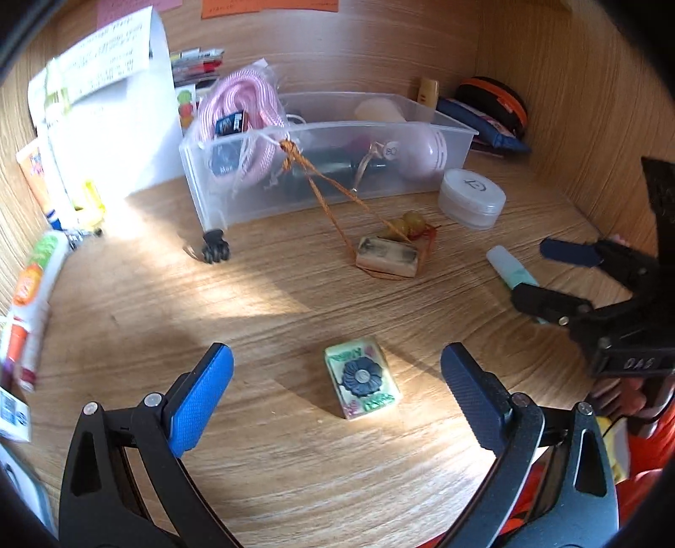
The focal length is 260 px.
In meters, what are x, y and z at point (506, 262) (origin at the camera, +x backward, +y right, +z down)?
(-0.167, 0.127, -0.008)

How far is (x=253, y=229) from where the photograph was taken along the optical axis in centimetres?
19.3

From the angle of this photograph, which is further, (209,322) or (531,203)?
(531,203)

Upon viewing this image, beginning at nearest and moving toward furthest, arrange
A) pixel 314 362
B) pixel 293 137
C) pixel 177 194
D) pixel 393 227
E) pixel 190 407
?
pixel 190 407, pixel 314 362, pixel 293 137, pixel 393 227, pixel 177 194

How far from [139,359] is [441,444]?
6.67 inches

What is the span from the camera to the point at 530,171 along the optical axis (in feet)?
1.160

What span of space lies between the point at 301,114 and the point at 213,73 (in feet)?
0.415

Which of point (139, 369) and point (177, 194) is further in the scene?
point (177, 194)

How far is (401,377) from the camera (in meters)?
0.122

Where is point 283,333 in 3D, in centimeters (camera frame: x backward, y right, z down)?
(-13.6, -2.9, 3.2)

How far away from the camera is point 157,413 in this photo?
56mm

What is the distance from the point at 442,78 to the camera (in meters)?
0.385

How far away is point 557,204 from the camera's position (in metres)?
0.280

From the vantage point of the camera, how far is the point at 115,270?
0.513 ft

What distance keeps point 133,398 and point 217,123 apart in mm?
200

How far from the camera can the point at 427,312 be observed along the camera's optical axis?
0.149 m

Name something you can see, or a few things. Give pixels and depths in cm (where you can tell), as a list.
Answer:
- small black clip (216, 247): 16.2 cm
- block-and-gourd charm (390, 252): 16.6 cm
- highlighter (508, 267): 16.4 cm
- green flower-printed tile (361, 382): 10.7 cm
- clear plastic bin (456, 126)

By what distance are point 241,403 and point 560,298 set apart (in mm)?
176
